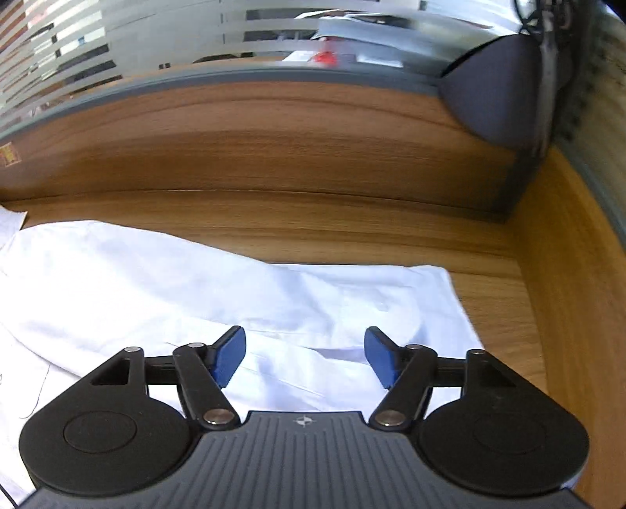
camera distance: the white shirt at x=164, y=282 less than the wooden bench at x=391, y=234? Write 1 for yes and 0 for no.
1

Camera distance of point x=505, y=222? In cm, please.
Approximately 27.6 cm

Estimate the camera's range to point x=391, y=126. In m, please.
Approximately 0.218 m

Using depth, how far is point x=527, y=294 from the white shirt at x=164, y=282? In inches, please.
Approximately 12.8 in

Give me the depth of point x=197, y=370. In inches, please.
Approximately 3.0 in

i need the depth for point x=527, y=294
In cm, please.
Approximately 23.3 cm

